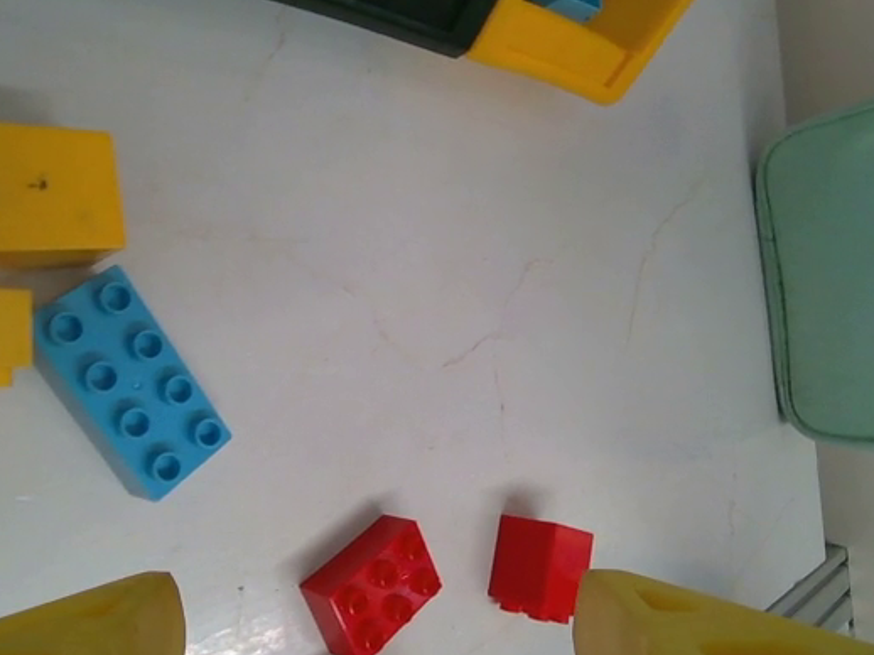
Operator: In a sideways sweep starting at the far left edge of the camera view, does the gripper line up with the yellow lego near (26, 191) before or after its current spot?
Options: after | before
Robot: before
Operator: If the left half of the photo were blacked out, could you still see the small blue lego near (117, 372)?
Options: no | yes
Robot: no
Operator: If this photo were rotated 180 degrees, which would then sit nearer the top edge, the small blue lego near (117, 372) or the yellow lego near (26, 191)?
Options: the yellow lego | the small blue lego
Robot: the small blue lego
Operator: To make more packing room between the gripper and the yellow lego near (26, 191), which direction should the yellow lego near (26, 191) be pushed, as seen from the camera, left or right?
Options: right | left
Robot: left
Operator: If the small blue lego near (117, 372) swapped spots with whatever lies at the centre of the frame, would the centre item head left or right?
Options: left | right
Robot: left
